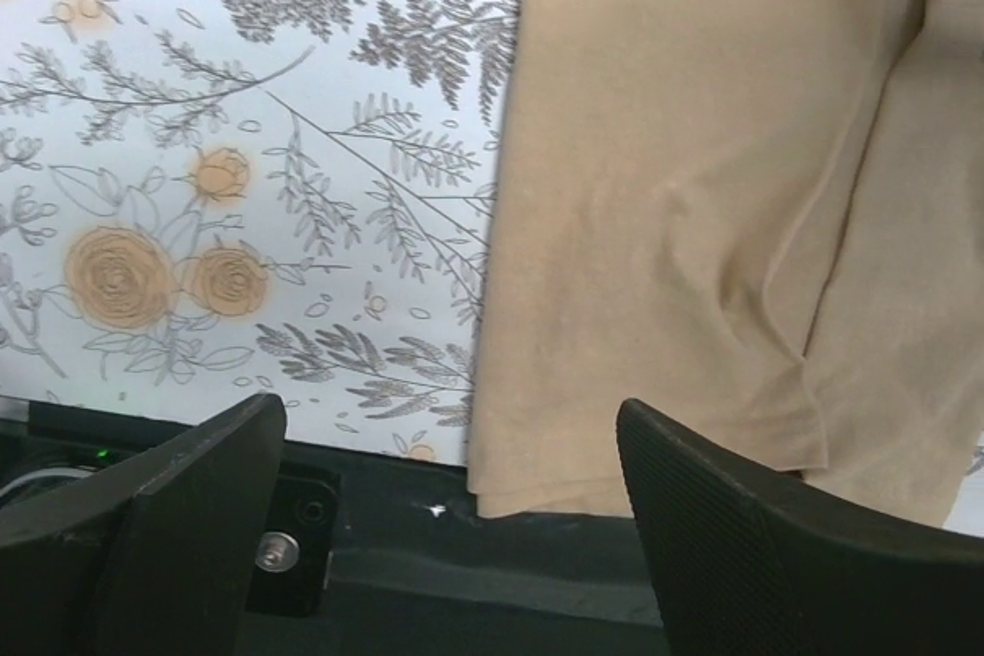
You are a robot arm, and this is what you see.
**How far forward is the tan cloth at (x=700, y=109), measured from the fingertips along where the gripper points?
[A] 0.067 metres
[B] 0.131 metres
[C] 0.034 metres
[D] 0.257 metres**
B

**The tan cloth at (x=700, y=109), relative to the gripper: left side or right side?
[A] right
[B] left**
A

